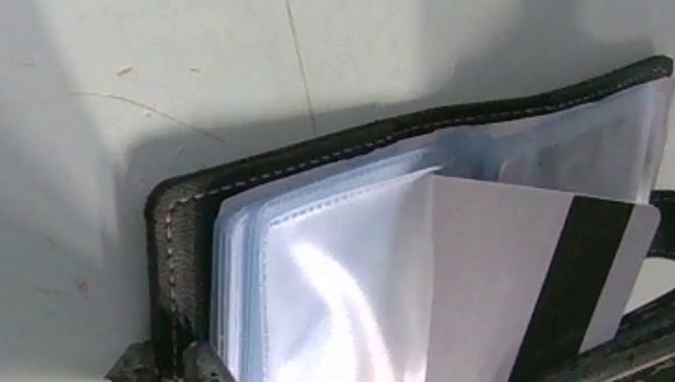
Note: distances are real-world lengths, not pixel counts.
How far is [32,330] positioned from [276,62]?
64mm

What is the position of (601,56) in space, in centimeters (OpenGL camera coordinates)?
(6.2, 3.2, -21.6)

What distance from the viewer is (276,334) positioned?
0.159 metres

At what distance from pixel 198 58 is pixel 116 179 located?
0.025m

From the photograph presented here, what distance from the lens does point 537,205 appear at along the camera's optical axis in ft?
0.577

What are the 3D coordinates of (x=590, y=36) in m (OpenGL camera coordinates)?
(0.058, 0.036, -0.210)

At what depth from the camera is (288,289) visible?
0.158 m

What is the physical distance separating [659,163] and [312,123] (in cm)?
12.3

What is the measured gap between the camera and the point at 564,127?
0.203 meters

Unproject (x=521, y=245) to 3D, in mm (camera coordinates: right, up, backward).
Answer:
(37, -12, -179)

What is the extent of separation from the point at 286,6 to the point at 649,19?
0.119 m

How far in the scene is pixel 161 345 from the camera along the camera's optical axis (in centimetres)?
14.4

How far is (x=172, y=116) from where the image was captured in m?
0.135

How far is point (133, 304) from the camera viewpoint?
0.141 m

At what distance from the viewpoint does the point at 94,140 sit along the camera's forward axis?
12.6 cm

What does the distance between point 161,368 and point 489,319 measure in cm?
7.8

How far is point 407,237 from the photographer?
6.93 inches

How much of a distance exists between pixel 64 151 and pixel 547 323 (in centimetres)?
11.4
